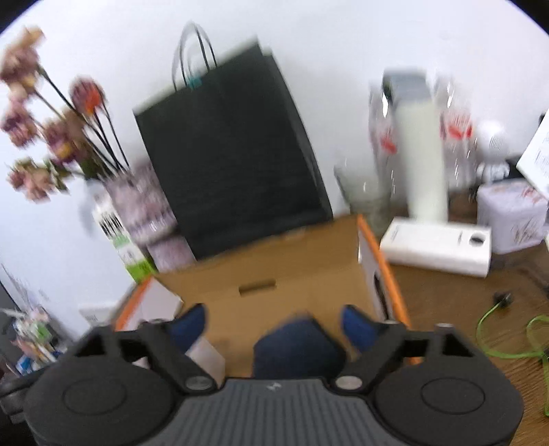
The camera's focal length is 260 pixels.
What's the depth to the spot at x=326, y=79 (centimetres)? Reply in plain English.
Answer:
I'd estimate 36.2 cm.
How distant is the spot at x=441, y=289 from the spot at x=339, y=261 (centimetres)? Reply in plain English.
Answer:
Approximately 14.4 cm.
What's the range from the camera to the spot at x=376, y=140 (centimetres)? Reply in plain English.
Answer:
37.3 cm or so.
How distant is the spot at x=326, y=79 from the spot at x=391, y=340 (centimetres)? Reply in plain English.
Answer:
Looks like 43.1 cm.
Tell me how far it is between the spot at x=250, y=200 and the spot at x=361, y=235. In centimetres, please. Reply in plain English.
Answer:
18.3 cm
